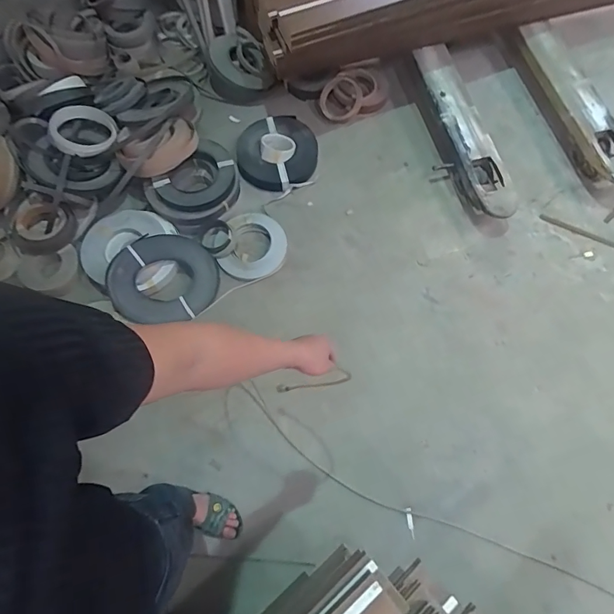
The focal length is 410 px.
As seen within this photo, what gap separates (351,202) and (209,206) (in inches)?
23.21

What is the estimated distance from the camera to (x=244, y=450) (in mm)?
1385

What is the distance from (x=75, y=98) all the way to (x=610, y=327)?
2.390 m

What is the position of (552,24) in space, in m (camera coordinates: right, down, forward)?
(1.216, -1.398, 2.027)

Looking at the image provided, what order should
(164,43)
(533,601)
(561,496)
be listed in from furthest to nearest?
(164,43) → (561,496) → (533,601)

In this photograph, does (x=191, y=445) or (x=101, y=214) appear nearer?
(x=191, y=445)

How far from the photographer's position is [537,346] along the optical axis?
5.079ft

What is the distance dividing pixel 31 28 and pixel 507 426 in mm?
2699

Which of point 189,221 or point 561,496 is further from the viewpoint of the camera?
point 189,221

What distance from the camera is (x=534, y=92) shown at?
79.56 inches

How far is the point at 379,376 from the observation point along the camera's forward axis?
60.11 inches

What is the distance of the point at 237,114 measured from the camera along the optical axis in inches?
79.95

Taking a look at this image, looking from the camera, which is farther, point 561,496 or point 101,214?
point 101,214

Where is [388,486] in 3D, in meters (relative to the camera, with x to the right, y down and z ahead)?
(0.269, 0.593, 1.352)

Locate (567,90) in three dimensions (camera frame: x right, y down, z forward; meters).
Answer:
(1.155, -0.963, 1.817)

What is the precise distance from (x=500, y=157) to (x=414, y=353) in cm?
88.0

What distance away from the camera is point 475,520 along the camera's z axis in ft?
4.311

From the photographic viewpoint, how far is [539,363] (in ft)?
5.013

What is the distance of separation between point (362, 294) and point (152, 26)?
1.938m

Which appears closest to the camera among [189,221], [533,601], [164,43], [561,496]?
[533,601]

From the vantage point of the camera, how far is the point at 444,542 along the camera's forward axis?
50.21 inches

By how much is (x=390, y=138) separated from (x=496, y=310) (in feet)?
2.924

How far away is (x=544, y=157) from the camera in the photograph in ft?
5.985
